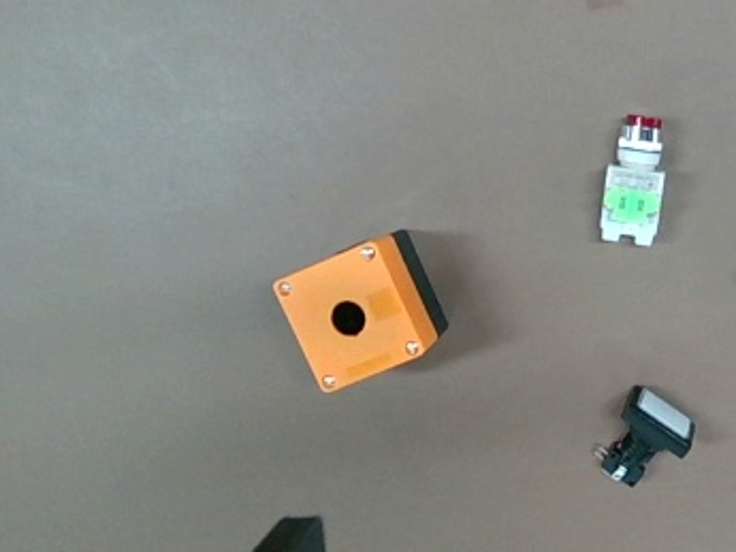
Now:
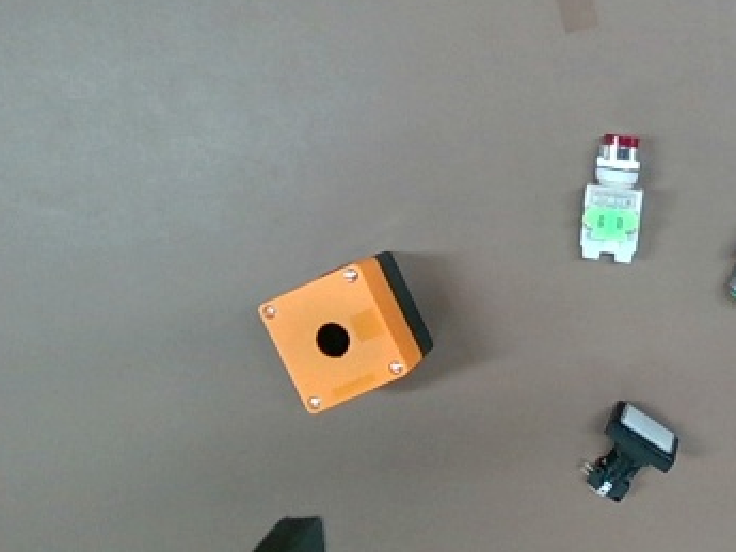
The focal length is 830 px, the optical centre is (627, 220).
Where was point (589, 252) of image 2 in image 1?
[609, 234]
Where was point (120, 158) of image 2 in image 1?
[132, 130]
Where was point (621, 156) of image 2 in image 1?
[644, 137]
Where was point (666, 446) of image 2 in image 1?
[683, 431]
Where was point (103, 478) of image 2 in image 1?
[111, 454]
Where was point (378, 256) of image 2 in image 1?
[394, 235]
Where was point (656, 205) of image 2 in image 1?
[677, 188]
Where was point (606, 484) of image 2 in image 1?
[621, 469]
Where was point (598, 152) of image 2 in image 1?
[620, 133]
